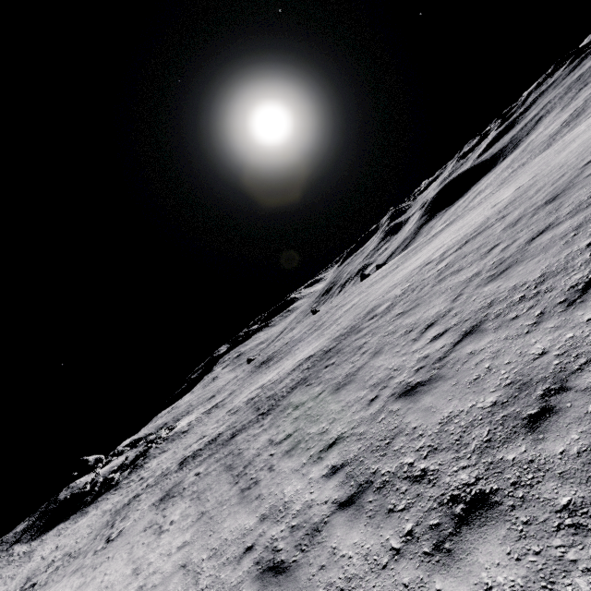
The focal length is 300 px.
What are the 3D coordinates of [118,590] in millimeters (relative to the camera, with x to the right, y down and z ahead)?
(-5021, 8378, 8391)

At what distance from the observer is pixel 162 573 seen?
7691 millimetres

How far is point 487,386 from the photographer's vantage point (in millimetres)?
4664

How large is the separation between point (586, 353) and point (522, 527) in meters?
2.37

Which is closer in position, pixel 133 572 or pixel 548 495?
pixel 548 495

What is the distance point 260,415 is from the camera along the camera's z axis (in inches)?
631

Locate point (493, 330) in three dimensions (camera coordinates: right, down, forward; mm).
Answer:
(3894, 681, 5809)

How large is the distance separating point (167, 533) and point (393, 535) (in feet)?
32.4

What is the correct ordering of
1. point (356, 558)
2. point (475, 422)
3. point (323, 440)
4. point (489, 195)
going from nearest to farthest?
point (356, 558)
point (475, 422)
point (323, 440)
point (489, 195)

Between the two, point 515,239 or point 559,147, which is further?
point 559,147

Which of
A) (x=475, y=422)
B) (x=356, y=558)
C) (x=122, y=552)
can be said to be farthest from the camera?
(x=122, y=552)

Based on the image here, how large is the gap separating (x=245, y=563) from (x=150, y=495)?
16.3 m

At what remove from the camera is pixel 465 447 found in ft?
13.2

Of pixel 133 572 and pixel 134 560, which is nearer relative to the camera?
pixel 133 572

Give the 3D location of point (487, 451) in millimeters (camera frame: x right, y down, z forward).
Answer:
(2416, 1962, 3727)

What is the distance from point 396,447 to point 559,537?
2.74 metres

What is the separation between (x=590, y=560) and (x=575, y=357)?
243 cm

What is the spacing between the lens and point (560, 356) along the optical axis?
159 inches

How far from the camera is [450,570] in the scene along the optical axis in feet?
9.68

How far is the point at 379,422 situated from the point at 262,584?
3.37 metres

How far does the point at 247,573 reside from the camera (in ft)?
17.3

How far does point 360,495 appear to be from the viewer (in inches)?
191

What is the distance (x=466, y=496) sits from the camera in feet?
11.3
